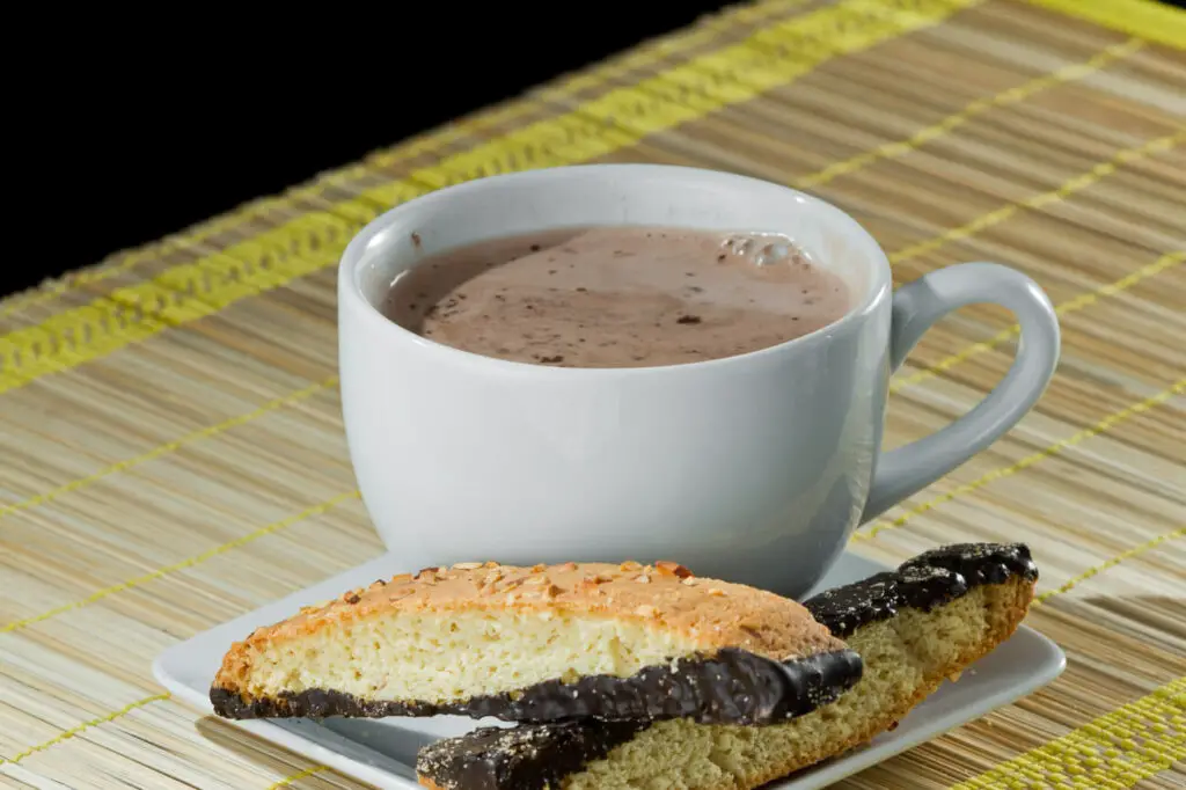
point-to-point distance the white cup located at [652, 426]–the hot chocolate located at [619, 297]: 2.0 inches
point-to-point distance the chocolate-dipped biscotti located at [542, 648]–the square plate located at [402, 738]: 1.7 inches
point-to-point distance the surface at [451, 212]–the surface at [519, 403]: 3.0 inches
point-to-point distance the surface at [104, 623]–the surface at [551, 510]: 4.3 inches
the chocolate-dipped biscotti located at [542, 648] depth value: 20.5 inches
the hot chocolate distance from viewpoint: 23.3 inches
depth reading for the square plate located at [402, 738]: 21.7 inches
